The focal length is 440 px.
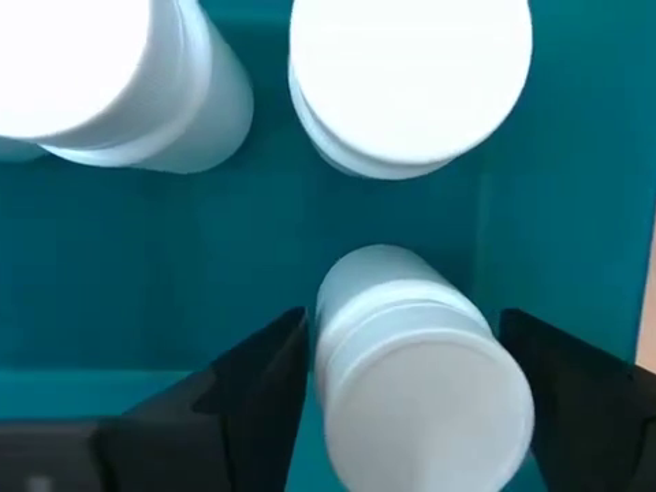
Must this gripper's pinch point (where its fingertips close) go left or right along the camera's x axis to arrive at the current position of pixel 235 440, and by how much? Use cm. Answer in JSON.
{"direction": "left", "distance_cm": 3.2}

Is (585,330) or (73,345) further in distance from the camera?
(73,345)

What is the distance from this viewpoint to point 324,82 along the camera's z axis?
6.3cm

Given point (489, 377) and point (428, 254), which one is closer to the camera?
point (489, 377)

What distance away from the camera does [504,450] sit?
71 mm

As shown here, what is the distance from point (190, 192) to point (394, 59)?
0.299 ft

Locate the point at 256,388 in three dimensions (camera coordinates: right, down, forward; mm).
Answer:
(-11, 22, 68)

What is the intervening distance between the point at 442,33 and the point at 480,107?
12 mm

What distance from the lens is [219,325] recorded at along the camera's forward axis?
0.14 metres

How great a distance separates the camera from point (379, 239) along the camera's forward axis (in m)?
0.14

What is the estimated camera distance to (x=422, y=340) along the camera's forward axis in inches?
2.71

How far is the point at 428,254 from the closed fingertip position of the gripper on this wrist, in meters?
0.04

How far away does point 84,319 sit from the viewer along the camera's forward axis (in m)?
0.14

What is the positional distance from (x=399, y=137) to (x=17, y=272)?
131 millimetres

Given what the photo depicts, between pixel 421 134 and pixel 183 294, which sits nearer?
pixel 421 134

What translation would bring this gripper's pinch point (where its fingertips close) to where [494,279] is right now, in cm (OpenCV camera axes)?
(3.1, -1.0, 2.3)

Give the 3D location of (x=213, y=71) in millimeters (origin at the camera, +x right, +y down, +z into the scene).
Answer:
(-22, -34, 89)

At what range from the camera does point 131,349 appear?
0.14 m

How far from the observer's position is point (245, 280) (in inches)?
5.54

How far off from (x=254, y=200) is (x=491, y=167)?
0.239 ft

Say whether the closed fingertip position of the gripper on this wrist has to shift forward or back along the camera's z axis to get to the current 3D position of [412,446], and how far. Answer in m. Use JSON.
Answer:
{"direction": "back", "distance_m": 0.037}

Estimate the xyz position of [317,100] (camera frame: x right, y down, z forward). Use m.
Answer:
(-0.001, -0.021, 0.064)

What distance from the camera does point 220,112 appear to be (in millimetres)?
101

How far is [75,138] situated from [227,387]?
4.3 centimetres

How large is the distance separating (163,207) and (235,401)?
8.9 cm
